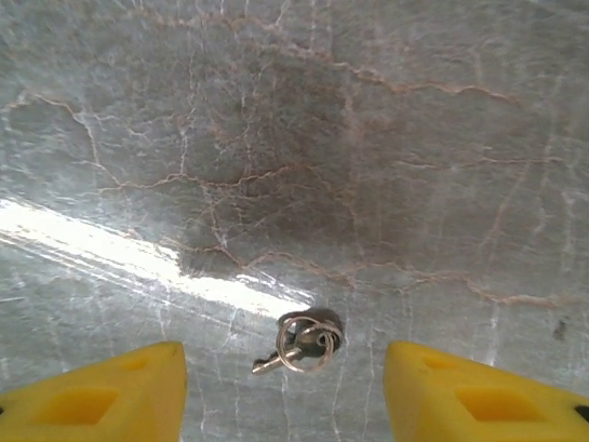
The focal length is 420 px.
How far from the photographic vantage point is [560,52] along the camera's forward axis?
0.339 ft

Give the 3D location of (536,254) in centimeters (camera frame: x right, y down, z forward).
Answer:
(6.8, 0.9, 12.1)

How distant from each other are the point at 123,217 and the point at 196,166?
0.026 meters

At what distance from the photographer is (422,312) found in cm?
12.7

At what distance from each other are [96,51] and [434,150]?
0.090 metres

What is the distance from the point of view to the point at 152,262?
0.396 ft

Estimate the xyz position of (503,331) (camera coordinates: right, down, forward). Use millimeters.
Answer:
(62, 33, 129)

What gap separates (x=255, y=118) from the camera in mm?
108

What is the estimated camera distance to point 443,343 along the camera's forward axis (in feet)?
0.427

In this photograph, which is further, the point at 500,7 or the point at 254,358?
the point at 254,358

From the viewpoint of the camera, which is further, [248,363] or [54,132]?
[248,363]

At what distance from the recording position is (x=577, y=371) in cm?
13.4

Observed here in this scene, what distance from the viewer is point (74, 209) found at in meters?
0.115

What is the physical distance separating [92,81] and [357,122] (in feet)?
0.225

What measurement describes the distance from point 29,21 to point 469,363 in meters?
0.125

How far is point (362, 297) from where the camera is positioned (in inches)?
4.92

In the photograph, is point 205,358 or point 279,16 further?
point 205,358
